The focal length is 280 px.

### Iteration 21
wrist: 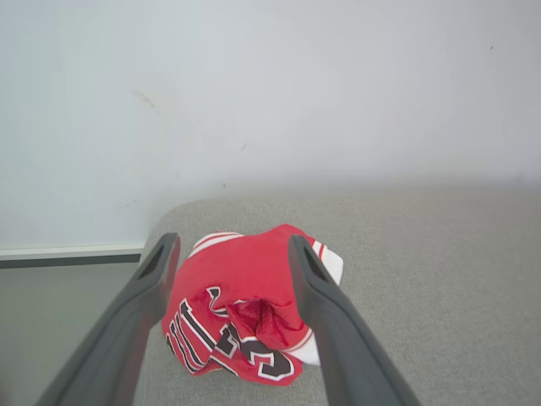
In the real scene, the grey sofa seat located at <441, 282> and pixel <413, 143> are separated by 25 centimeters, point to point.
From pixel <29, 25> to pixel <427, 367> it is 58 centimeters.
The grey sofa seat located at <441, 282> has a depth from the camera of 35 centimeters.

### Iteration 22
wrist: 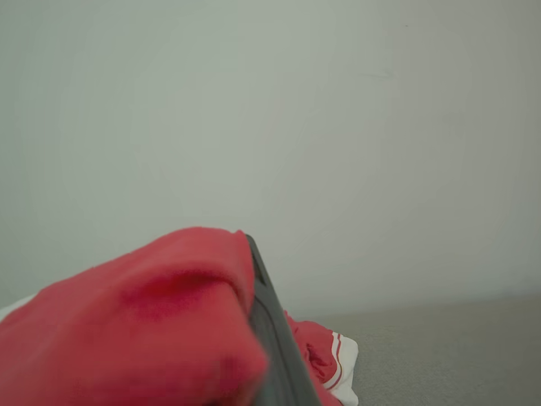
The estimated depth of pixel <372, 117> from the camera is 64 centimeters.
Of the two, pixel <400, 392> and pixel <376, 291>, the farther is pixel <376, 291>.

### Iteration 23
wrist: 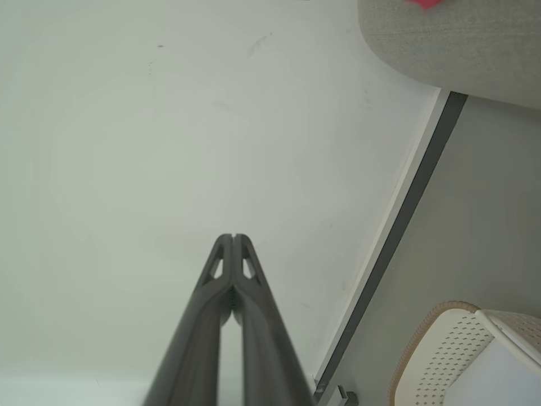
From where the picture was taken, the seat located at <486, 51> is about 22 centimeters away.
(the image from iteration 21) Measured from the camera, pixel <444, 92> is 44 centimeters away.
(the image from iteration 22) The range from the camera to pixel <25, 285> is 52 centimeters.
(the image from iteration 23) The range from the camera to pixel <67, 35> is 43 centimeters.
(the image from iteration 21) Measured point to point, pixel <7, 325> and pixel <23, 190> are 34 centimeters apart.
